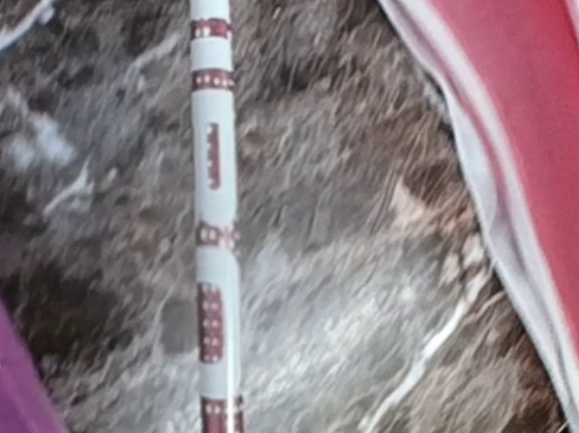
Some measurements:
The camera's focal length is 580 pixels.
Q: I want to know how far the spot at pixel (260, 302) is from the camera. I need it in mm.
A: 175 millimetres
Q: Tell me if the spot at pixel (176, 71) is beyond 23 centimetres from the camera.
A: no
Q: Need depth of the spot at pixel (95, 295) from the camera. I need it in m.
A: 0.156 metres
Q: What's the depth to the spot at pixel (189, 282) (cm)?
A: 16.7 centimetres
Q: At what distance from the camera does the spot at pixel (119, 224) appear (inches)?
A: 6.3 inches
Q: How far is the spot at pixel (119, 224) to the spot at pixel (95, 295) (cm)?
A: 2.1 centimetres
